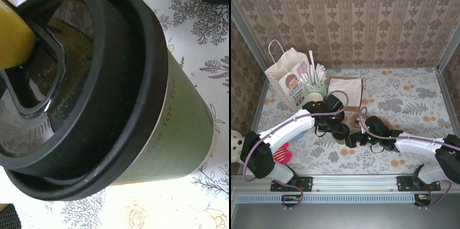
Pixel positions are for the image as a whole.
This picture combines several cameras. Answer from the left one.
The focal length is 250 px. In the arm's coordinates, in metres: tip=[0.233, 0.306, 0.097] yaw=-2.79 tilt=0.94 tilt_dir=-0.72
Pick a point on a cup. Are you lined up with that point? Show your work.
Cup: pixel (174, 126)
Spot straight below the gripper: (212, 210)
Offset right in the image ≈ 0.014 m (as if seen from straight overhead; perspective puts the point's pixel left of the landing spot)
Offset up in the image ≈ 0.033 m
Image right, in the arm's axes = (cos(yaw), sin(yaw)) = (cos(-2.79), sin(-2.79)) = (-0.939, -0.344)
Image up, in the arm's axes = (-sin(yaw), cos(yaw)) = (0.344, -0.939)
Move = offset right * image right + offset up * image up = 0.014 * (-0.939, -0.344) + 0.033 * (0.344, -0.939) = (-0.002, -0.036) m
New position = tip + move = (0.233, 0.306) + (-0.002, -0.036) = (0.231, 0.270) m
Length of the move = sqrt((-0.002)^2 + (-0.036)^2) = 0.036 m
Lined up (within 0.02 m)? 0.036 >= 0.02, so no
